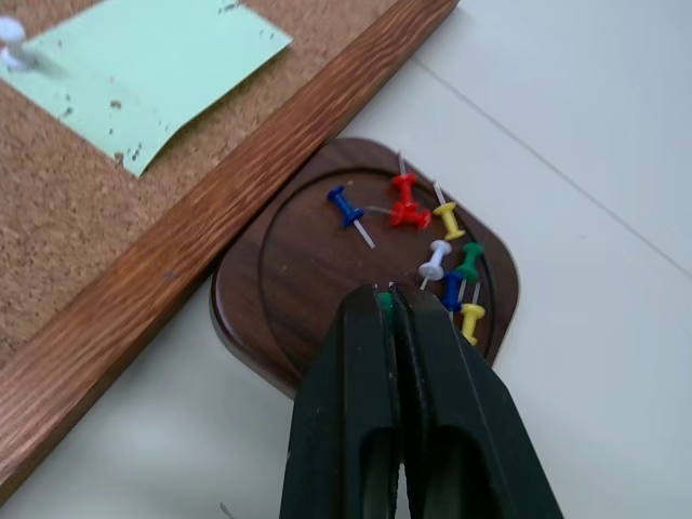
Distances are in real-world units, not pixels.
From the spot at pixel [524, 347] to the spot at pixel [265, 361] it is 99 mm.
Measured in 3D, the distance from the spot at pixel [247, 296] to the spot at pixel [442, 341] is 64 mm.
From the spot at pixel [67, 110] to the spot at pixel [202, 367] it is 81 mm.
